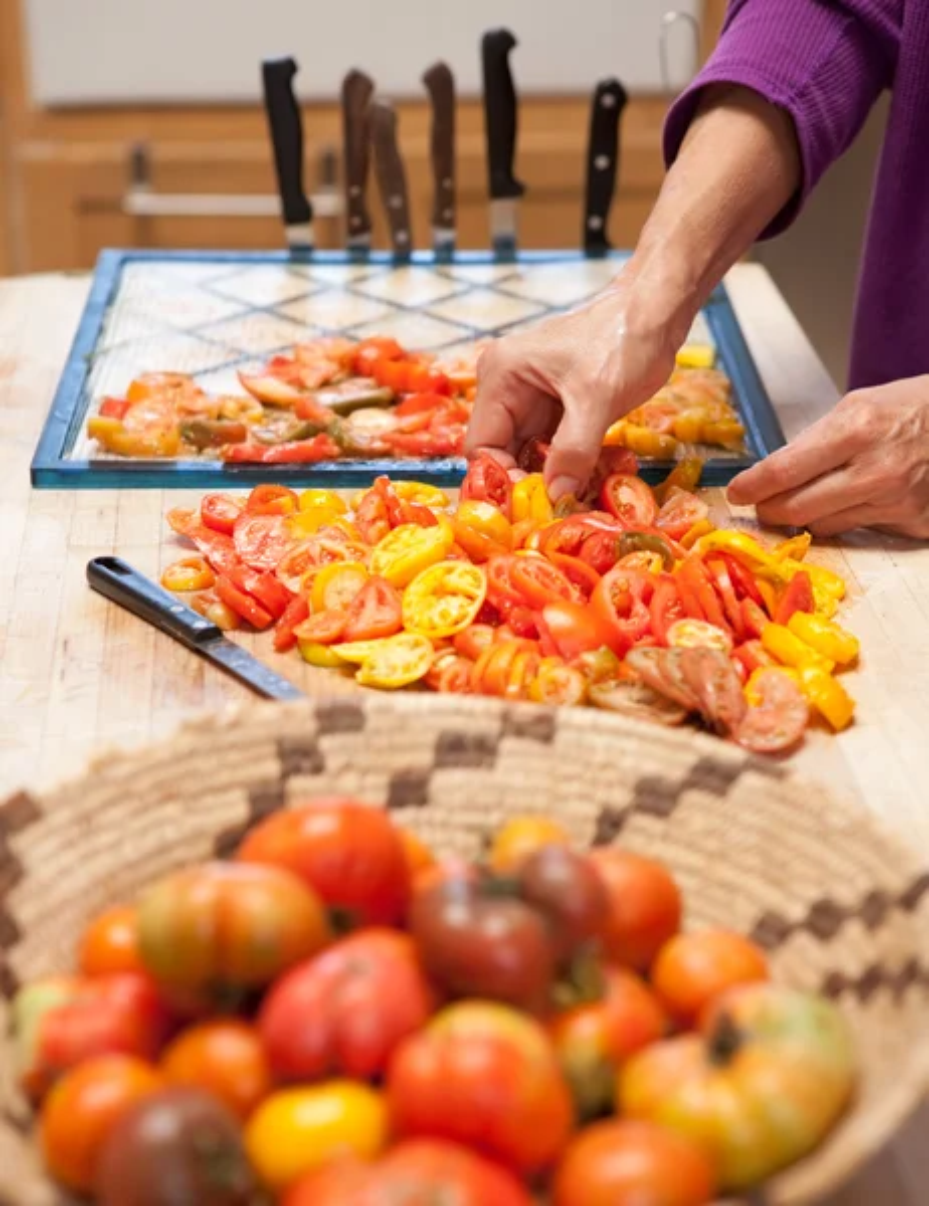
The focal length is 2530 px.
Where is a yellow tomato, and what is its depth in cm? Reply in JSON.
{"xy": [314, 1130], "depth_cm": 89.0}
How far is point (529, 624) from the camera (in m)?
1.45
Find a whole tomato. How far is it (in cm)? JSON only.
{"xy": [228, 925], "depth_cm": 92.5}
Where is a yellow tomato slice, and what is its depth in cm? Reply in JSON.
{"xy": [445, 599], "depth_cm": 149.0}
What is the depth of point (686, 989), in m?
0.98
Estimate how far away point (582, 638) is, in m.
1.42
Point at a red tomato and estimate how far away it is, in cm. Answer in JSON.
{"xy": [483, 1086], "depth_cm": 87.8}
